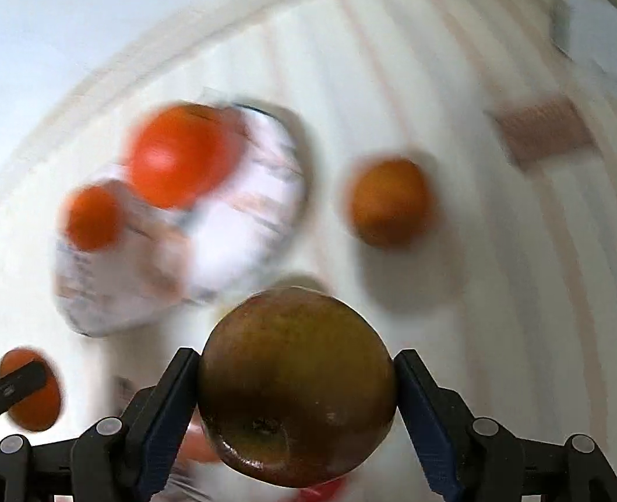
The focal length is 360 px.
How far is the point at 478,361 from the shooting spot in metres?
0.188

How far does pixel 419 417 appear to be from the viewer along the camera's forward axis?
3.22 inches

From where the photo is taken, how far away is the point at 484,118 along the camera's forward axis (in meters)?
0.215

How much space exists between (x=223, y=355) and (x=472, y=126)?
21.5 cm

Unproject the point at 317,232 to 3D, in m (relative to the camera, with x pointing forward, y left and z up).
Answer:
(0.241, -0.006, 0.012)

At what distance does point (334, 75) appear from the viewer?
10.36 inches

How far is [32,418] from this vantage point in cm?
16.1

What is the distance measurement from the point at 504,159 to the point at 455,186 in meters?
0.040

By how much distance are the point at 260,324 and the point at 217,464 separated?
0.679ft

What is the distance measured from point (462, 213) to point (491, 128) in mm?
65

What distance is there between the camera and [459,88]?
0.225 m

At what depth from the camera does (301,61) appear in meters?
0.278

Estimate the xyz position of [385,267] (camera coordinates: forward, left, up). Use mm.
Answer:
(220, -47, -10)

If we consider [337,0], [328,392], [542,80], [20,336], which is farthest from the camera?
[20,336]

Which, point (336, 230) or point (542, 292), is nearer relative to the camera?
point (542, 292)

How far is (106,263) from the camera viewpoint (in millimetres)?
302

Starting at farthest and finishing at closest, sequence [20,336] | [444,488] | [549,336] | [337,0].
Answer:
[20,336] > [337,0] > [549,336] > [444,488]

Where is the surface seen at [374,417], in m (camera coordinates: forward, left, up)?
(0.087, -0.018, -0.044)

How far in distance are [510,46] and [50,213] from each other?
1.718 ft

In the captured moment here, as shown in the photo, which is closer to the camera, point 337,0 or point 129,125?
point 337,0

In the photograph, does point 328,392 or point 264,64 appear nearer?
point 328,392

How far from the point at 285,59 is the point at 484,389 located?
29.3 centimetres

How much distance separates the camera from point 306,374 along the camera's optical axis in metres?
0.083
